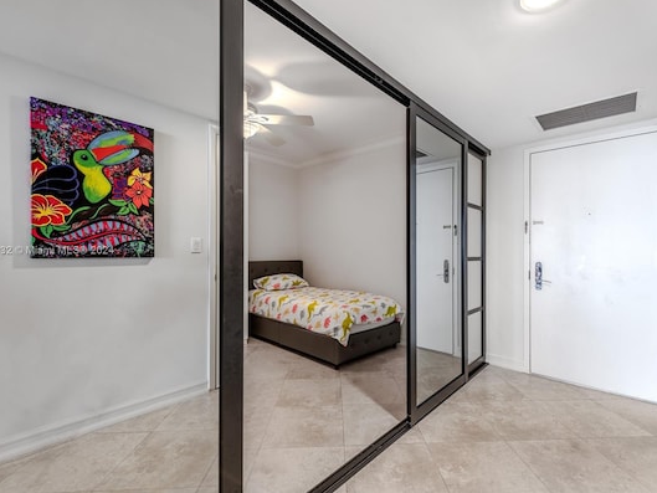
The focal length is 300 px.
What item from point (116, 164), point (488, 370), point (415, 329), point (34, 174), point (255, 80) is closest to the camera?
point (34, 174)

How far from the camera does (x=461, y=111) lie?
234 cm

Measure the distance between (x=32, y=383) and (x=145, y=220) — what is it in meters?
0.86

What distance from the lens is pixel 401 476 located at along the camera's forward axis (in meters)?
1.61

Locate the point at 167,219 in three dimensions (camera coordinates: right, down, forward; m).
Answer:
(-0.93, -0.16, 1.87)

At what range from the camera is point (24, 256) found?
1.33 meters

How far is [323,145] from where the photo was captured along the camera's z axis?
4.26 meters

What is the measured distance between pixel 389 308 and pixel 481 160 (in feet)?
6.42

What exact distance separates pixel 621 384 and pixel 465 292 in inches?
58.3

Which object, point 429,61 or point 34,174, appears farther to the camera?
point 429,61

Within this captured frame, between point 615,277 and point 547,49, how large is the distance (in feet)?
6.76

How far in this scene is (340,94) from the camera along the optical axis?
2668 mm

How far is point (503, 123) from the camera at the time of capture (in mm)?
2516

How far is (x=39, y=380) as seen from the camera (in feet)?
4.52

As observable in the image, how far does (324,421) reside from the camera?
2203 mm

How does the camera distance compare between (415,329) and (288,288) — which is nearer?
(415,329)

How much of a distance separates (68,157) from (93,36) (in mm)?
579

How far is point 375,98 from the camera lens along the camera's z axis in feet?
9.01

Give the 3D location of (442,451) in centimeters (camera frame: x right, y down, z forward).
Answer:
(71, 126, 179)

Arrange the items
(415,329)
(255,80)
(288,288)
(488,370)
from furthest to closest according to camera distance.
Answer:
(288,288)
(488,370)
(255,80)
(415,329)

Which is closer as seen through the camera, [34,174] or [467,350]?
[34,174]

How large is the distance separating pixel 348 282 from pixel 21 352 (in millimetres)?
3622

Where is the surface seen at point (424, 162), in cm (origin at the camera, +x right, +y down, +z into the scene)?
(79, -68, 241)
